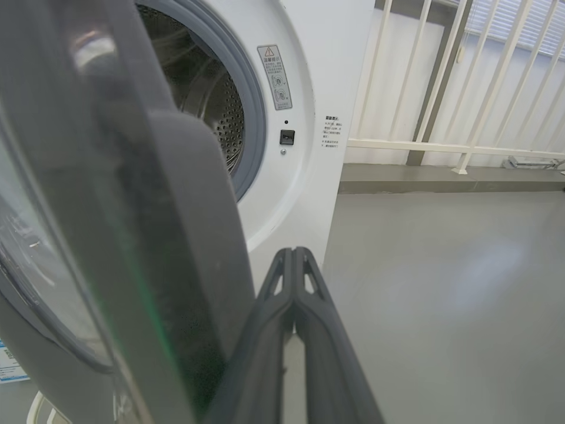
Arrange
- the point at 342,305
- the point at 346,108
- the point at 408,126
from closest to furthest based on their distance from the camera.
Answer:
the point at 346,108
the point at 342,305
the point at 408,126

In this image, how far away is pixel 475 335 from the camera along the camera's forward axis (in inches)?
27.09

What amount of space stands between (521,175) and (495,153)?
9.78 inches

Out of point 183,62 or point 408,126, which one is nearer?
point 183,62

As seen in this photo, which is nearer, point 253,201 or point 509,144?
point 253,201

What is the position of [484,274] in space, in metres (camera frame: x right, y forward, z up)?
(0.660, 0.898, -0.208)

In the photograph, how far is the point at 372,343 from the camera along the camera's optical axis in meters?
0.65

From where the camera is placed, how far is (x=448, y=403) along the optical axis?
53.7 cm

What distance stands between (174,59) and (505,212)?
5.023 ft

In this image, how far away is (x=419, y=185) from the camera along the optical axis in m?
1.46

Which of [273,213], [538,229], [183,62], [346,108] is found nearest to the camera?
[346,108]

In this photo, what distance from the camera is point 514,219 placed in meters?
1.27

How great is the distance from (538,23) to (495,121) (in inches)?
18.37

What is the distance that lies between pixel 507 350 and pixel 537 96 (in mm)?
1418

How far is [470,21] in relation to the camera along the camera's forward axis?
1157 mm

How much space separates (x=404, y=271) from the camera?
0.89 meters

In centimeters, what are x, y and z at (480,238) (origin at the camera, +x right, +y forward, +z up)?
(79.1, 109.7, -10.7)

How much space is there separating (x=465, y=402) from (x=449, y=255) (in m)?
0.54

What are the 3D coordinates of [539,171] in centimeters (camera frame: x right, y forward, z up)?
(161.4, 166.9, 25.2)

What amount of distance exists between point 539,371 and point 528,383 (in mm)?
60

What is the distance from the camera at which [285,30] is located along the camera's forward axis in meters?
0.34

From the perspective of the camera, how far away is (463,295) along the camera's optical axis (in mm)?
813

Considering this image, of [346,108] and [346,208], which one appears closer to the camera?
[346,108]
